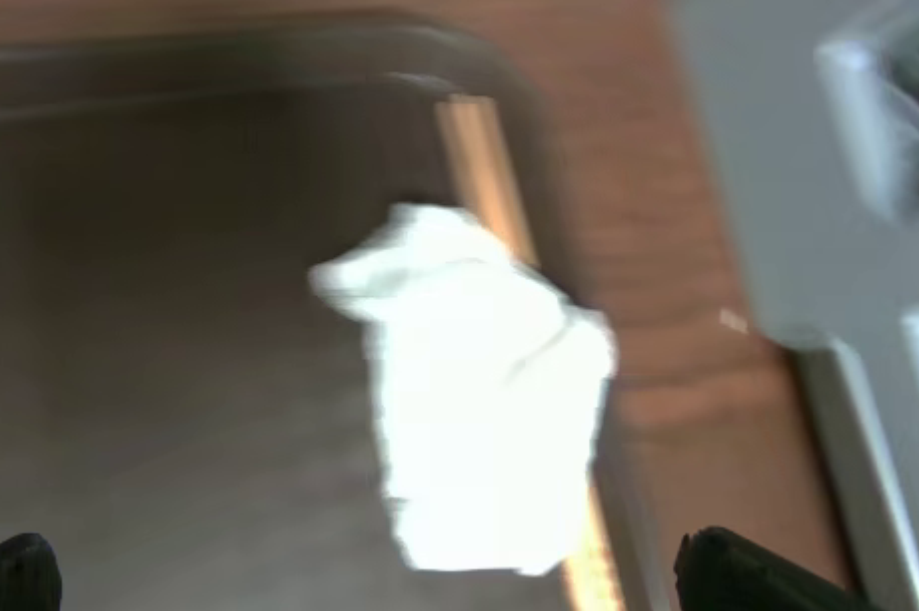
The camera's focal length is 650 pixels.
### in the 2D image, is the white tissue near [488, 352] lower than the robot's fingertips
No

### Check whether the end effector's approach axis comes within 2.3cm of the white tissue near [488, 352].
No

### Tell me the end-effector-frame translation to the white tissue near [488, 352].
Right by 4.0cm / down by 2.8cm / forward by 12.1cm

